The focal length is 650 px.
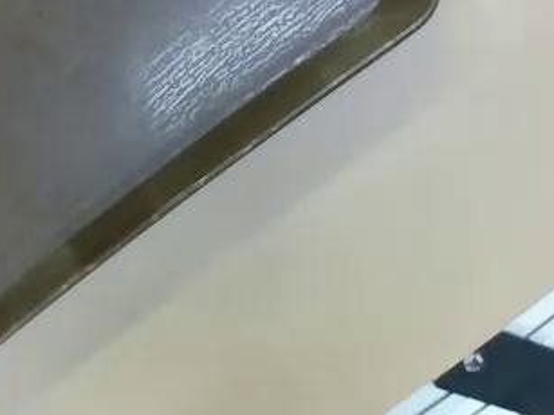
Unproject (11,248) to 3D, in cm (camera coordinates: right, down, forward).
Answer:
(-13.8, 2.0, 32.1)

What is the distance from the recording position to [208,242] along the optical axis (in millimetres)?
330

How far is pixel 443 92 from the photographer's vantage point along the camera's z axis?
32.4 cm

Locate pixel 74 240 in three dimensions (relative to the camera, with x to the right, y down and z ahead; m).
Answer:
(-0.102, 0.016, 0.320)

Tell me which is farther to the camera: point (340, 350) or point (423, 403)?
point (423, 403)

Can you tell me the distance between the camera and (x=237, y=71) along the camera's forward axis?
31.4 cm

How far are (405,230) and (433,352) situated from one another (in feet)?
0.232

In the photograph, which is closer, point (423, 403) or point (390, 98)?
point (390, 98)

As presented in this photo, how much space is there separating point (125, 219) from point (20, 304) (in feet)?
0.231

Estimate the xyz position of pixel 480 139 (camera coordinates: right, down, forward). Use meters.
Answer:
(0.106, -0.036, 0.329)

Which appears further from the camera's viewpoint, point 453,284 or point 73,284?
point 453,284

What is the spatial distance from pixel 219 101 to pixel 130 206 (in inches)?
2.62

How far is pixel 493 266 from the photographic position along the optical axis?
0.338 m

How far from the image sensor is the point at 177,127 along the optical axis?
31.7 centimetres

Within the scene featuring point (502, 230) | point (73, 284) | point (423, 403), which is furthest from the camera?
point (423, 403)

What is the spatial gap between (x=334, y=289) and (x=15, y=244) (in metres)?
0.168

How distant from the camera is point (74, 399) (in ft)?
1.110

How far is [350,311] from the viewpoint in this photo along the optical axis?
338 mm

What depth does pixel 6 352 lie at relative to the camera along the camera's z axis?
33.3cm

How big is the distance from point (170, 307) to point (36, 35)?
15.5 cm

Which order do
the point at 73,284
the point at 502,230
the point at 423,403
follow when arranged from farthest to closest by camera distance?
the point at 423,403 → the point at 502,230 → the point at 73,284

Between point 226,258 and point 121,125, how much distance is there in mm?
85

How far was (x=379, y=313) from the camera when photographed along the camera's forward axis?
339 millimetres
